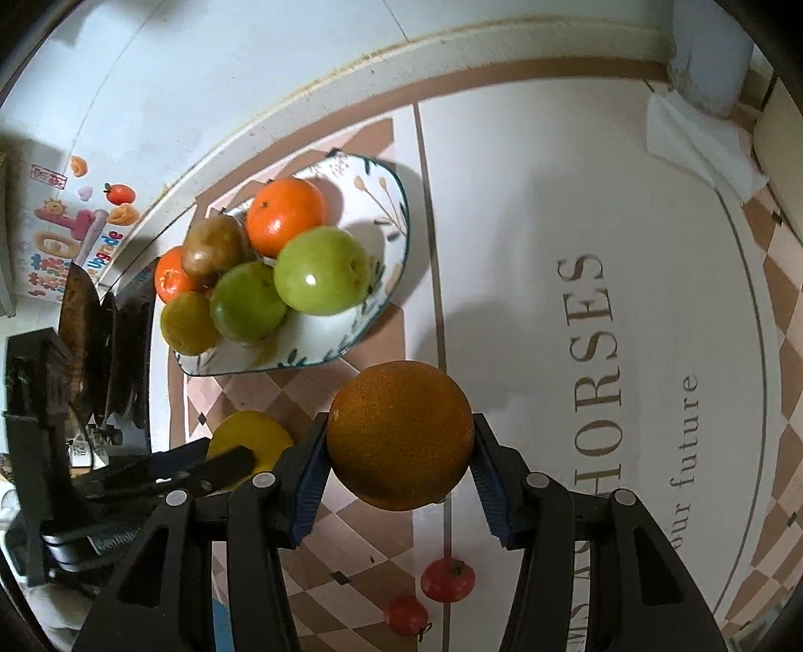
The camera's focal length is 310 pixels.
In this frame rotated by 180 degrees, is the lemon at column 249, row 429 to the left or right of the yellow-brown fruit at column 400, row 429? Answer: Right.
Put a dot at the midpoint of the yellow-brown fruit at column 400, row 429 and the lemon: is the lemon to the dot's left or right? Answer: Left.
